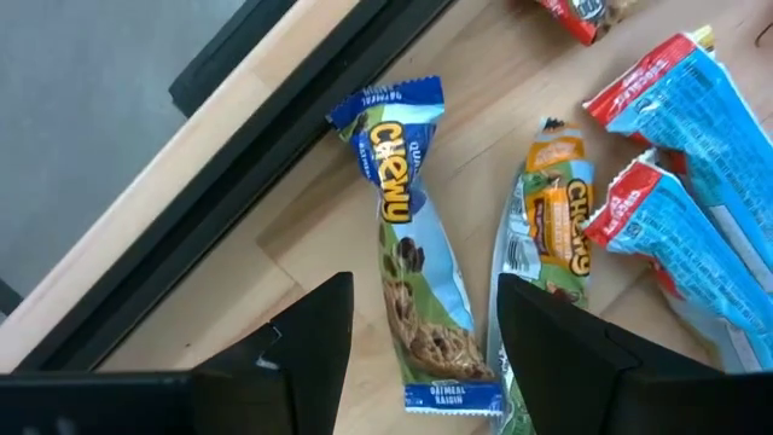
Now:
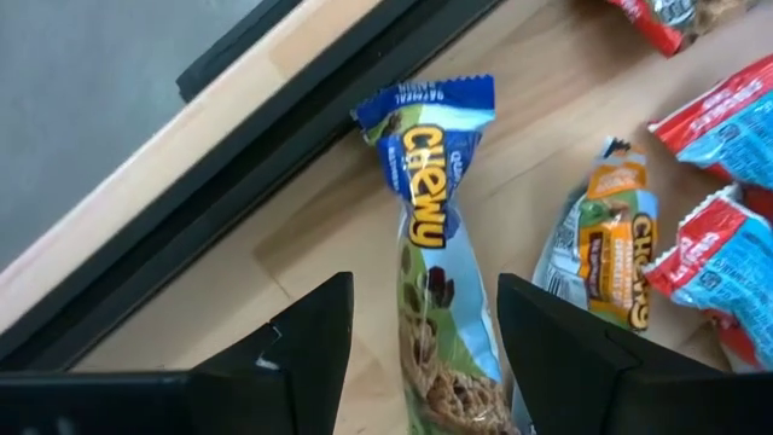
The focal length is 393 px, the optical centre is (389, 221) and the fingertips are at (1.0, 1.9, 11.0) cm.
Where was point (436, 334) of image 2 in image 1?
[412, 294]
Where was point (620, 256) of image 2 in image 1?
[558, 216]
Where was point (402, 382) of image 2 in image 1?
[392, 339]
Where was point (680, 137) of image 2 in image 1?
[607, 111]
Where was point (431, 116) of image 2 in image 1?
[392, 114]
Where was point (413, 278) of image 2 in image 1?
[389, 249]
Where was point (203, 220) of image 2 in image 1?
[210, 219]
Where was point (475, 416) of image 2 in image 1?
[452, 359]
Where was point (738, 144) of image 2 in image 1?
[651, 114]
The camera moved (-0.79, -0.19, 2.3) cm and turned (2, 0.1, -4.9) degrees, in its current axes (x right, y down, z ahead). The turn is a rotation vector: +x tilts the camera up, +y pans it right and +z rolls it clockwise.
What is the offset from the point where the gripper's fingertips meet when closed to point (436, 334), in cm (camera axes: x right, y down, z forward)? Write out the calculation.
Match in image 1: (412, 294)
Lens distortion: small
Corrected for the turn = (412, 294) rotated by (-2, -0.1, 4.9) degrees = (405, 310)
Parallax in x = 405 - 436 = -31 px
Pixels from centre = 405 - 389 = 16 px
Depth = (focal length * move right - pixels from centre * move ahead) / parallax = (393 * (-0.79) - 16 * 2.3) / (-31) = (-310.47 - 36.8) / (-31) = -347.27 / (-31) = 11.2 cm
Right of the camera = (x - centre x) * depth / focal length = (436 - 389) * 11.2 / 393 = 1.3 cm
Down from the camera = (y - centre y) * depth / focal length = (334 - 221) * 11.2 / 393 = 3.2 cm
From the fingertips = (right, down, depth) - fingertips = (1.3, 3.2, 11.2) - (1.0, 1.9, 11.0) = (0.3, 1.3, 0.2) cm
Would the fingertips close on that exact spot? maybe
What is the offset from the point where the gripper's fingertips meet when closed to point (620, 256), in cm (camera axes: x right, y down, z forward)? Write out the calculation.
Match in image 1: (558, 216)
Lens distortion: small
Corrected for the turn = (558, 216) rotated by (-2, -0.1, 4.9) degrees = (557, 244)
Parallax in x = 557 - 620 = -63 px
Pixels from centre = 557 - 389 = 168 px
Depth = (focal length * move right - pixels from centre * move ahead) / parallax = (393 * (-0.79) - 168 * 2.3) / (-63) = (-310.47 - 386.4) / (-63) = -696.87 / (-63) = 11.1 cm
Right of the camera = (x - centre x) * depth / focal length = (620 - 389) * 11.1 / 393 = 6.5 cm
Down from the camera = (y - centre y) * depth / focal length = (256 - 221) * 11.1 / 393 = 1.0 cm
From the fingertips = (right, down, depth) - fingertips = (6.5, 1.0, 11.1) - (1.0, 1.9, 11.0) = (5.5, -0.9, 0.1) cm
Would the fingertips close on that exact spot? no
